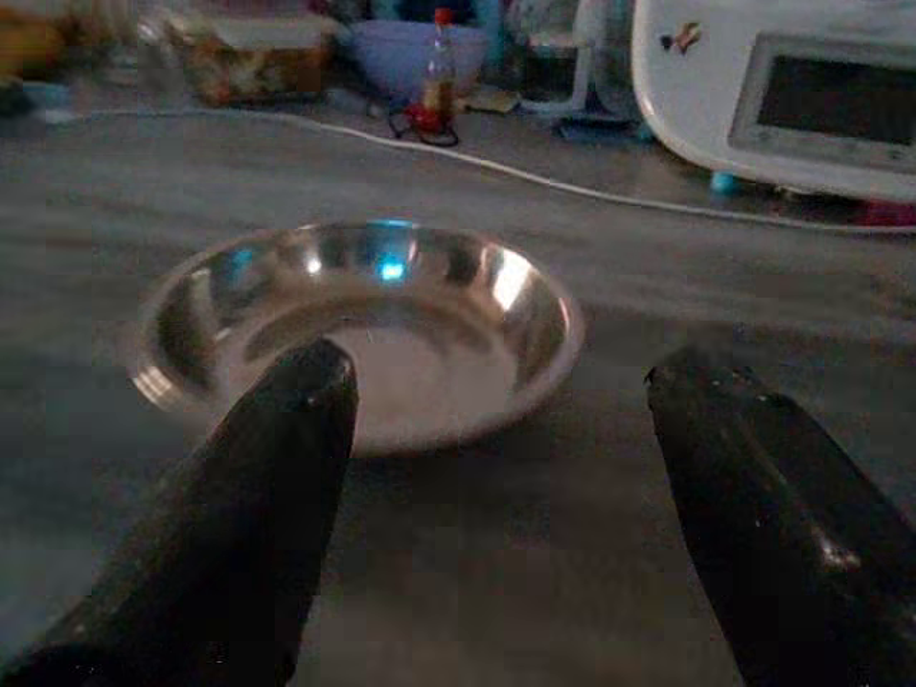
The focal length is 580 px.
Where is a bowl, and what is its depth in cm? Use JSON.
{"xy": [358, 321], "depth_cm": 22.6}
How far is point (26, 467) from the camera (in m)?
0.16
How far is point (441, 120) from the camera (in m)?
0.48
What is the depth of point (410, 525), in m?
0.14
